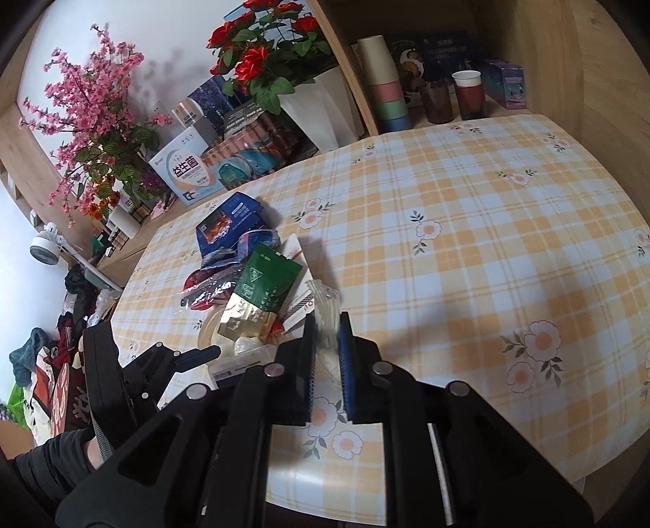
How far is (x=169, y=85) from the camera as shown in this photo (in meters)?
0.678

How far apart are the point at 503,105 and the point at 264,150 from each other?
0.613 metres

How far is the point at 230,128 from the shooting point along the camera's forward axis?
0.638 m

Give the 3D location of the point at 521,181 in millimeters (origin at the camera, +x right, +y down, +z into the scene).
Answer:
(267, -108, 253)

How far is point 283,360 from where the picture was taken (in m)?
0.088

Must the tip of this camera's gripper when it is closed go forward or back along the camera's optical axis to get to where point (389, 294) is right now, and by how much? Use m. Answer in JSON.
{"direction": "forward", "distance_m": 0.117}

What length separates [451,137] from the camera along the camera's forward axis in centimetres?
37.3

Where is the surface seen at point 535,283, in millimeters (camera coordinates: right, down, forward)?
(202, 23, 178)

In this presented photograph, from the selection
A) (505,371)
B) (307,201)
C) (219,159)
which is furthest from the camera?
(219,159)

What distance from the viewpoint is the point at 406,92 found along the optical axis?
52.8cm

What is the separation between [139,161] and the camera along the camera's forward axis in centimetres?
85.3

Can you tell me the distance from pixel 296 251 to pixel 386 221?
0.389 ft

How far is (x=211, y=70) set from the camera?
15.30 inches

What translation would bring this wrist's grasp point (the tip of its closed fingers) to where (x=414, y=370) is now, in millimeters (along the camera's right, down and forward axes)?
(74, 58, 60)

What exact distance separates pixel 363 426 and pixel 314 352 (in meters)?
0.135

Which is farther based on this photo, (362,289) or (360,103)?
(360,103)

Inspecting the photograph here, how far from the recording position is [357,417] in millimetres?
64

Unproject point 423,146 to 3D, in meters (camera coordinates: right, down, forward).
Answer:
(0.172, -0.202, 0.386)

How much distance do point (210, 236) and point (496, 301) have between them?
18.54 inches

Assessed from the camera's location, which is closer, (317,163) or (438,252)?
(438,252)

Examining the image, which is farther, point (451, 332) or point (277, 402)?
point (451, 332)

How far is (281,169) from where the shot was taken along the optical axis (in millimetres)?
550

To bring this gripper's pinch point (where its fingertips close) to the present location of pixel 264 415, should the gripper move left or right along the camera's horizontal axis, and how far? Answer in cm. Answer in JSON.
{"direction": "left", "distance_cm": 1.8}

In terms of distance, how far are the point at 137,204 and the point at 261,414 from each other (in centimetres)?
139.7

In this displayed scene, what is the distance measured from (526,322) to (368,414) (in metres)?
0.194

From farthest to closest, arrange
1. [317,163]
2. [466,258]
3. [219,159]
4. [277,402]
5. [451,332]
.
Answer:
[219,159] → [317,163] → [466,258] → [451,332] → [277,402]

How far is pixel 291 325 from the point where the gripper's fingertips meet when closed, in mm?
141
